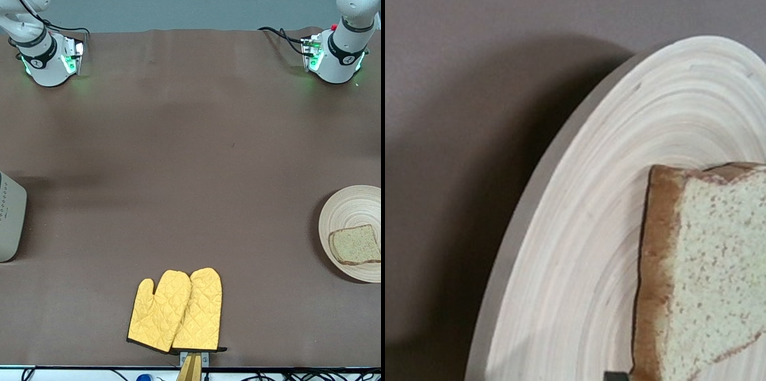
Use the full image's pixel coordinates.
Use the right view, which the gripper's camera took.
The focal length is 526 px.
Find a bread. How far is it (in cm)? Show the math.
Location: (723, 268)
Edge pixels: (713, 362), (730, 164)
Apparent size = sqrt((730 - 713)**2 + (362 - 164)**2) = 199 px
Actual size ~ 11.0 cm
Distance from the camera = focal length * actual size / apparent size = 526 * 11.0 / 199 = 29.1 cm
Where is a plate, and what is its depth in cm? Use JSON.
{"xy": [580, 291], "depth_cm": 22.4}
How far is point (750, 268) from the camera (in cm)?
29.7
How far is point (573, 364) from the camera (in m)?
0.229
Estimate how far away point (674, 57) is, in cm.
21.0
